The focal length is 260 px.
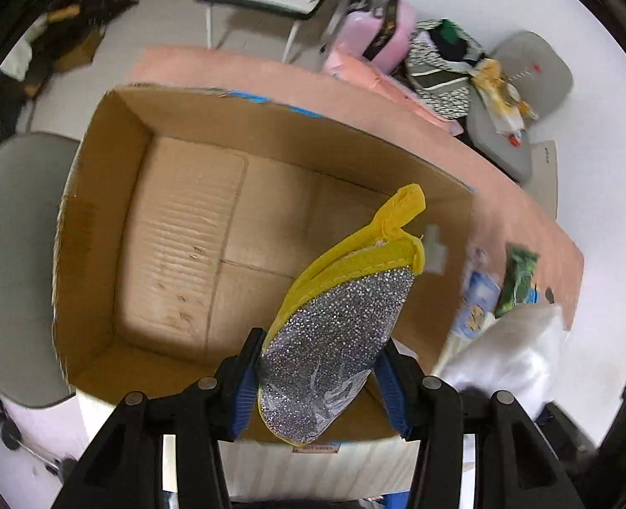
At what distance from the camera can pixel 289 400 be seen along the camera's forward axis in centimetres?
10.1

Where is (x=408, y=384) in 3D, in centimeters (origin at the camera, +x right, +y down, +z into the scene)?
(3.3, 4.5, 7.8)

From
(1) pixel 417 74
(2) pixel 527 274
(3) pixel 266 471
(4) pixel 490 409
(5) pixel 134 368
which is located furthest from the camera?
(1) pixel 417 74

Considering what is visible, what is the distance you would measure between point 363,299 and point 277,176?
0.174m

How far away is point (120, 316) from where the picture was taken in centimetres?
20.3

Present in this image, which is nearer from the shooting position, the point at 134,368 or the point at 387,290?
the point at 387,290

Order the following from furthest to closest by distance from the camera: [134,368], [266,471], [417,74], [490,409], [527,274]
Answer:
[417,74]
[527,274]
[266,471]
[134,368]
[490,409]

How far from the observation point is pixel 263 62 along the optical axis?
0.220m

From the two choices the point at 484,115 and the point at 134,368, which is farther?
the point at 484,115

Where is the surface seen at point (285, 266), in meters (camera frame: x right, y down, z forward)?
(-0.025, 0.011, 0.238)

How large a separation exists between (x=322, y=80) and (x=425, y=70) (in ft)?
1.947

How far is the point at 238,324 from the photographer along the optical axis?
0.758 feet

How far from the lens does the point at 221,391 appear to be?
0.074 metres

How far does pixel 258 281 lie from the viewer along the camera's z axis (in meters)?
0.233

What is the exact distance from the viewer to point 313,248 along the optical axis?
0.242 meters

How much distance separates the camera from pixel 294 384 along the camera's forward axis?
0.098 m

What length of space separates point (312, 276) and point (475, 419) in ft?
0.255

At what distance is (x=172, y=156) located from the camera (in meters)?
0.204

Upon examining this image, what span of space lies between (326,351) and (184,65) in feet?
0.985

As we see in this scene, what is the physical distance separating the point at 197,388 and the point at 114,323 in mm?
212

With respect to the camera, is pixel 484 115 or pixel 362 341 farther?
pixel 484 115

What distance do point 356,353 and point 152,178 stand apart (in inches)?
8.94

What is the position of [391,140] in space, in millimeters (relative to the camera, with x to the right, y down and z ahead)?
(87, -128, 260)
